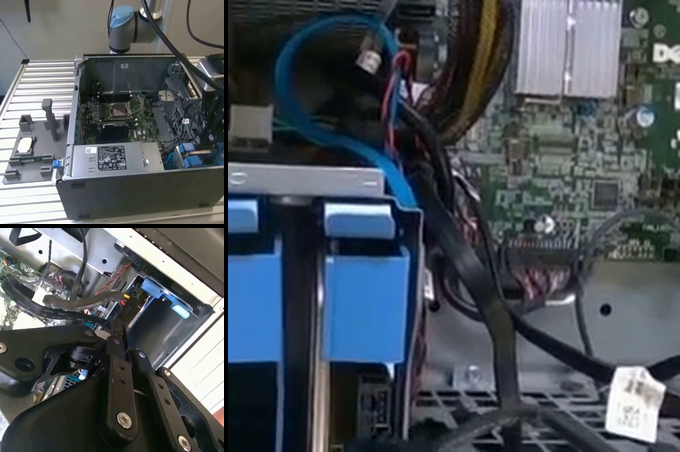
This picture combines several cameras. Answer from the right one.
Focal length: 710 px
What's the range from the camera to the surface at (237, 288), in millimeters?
Roughly 163 millimeters from the viewpoint.
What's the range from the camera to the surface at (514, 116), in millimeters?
Roughly 318 millimeters from the viewpoint.
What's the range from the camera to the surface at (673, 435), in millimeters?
Roughly 279 millimeters from the viewpoint.
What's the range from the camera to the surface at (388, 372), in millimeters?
Roughly 178 millimeters from the viewpoint.
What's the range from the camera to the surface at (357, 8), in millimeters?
Roughly 213 millimeters from the viewpoint.
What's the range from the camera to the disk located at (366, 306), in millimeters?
Roughly 170 millimeters from the viewpoint.
